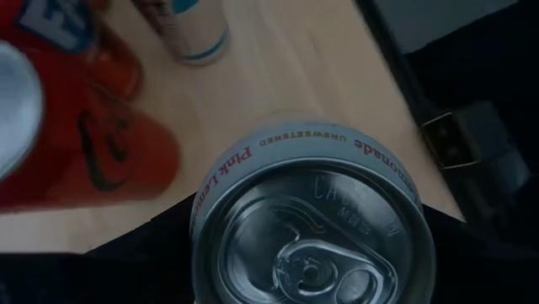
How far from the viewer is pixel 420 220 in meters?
0.068

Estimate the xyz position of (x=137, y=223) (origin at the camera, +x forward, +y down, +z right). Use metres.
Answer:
(0.202, 0.051, -0.100)

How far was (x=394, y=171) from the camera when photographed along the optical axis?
0.069 meters

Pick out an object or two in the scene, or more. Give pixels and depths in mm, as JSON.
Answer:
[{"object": "cola can", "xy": [114, 160], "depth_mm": 123}]

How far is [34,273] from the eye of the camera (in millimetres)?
35

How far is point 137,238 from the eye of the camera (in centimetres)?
6.4

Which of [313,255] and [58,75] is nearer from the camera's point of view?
[313,255]

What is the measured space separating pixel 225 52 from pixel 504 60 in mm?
263

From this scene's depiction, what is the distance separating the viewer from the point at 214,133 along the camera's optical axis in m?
0.212

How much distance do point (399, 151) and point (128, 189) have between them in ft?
0.722

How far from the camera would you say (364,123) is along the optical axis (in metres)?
0.252

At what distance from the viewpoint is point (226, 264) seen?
2.70 inches

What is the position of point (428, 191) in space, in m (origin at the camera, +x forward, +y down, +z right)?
(0.243, 0.033, 0.141)

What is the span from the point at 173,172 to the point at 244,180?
0.493 ft

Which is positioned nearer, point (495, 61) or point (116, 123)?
point (116, 123)

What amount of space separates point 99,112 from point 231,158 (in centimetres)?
7.5

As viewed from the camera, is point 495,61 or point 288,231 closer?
point 288,231

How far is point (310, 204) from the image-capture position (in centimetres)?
6.6
